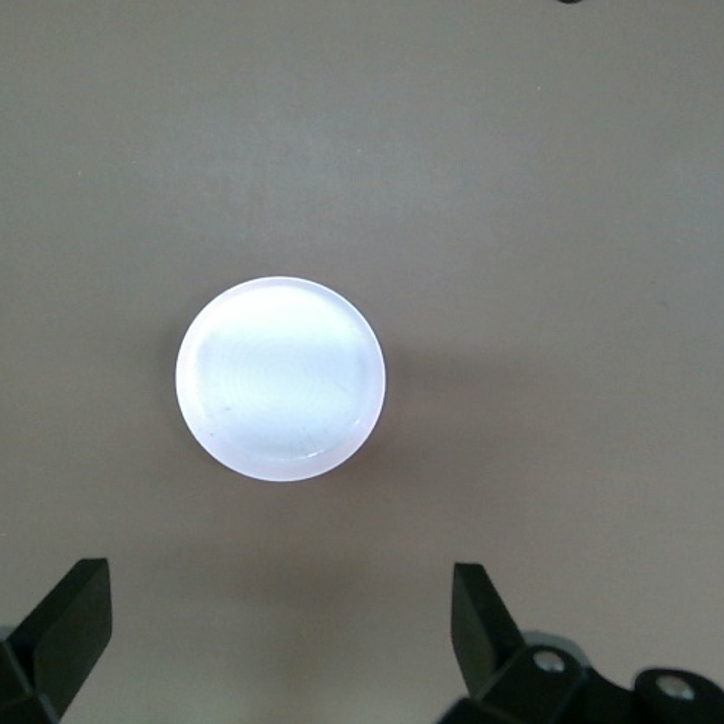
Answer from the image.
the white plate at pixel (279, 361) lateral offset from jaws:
left by 2.7 cm
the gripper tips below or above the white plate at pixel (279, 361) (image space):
below
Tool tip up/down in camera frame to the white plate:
up
